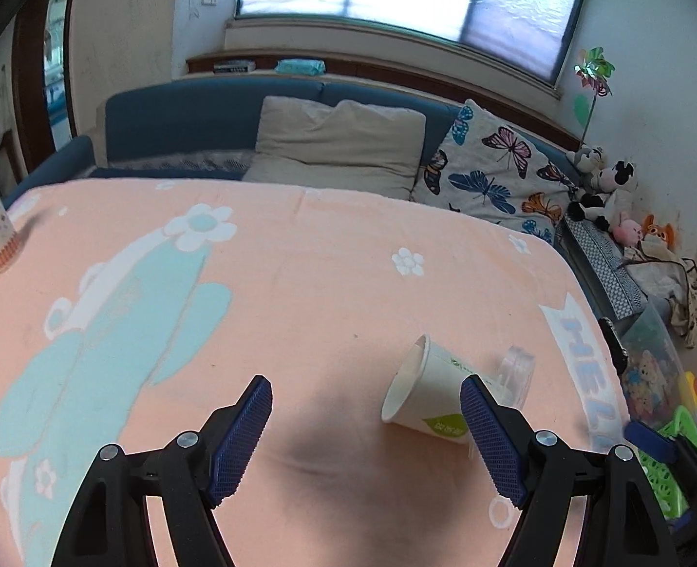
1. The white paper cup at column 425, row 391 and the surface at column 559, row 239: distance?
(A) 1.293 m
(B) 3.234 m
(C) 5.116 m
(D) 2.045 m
A
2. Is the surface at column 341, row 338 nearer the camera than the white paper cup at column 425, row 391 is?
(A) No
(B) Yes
A
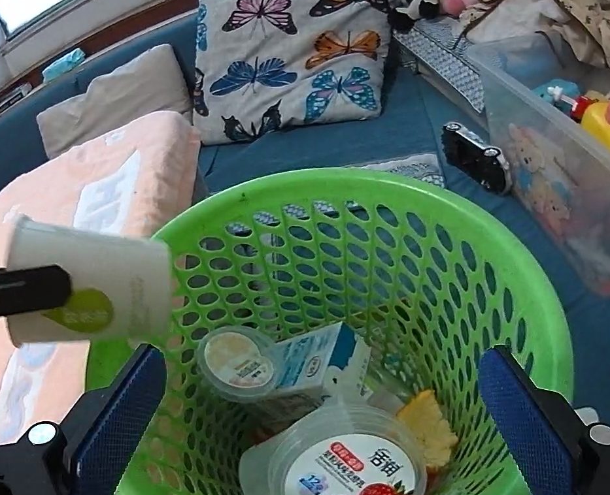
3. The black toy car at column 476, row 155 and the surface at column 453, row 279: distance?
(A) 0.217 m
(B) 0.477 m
B
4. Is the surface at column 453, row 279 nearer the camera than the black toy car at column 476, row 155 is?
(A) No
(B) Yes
B
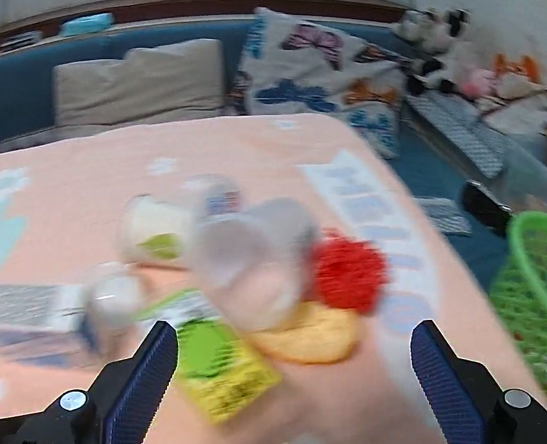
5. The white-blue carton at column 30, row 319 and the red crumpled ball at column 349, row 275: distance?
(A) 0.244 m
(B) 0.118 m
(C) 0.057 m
A
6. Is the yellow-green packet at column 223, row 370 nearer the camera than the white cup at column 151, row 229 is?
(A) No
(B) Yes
B
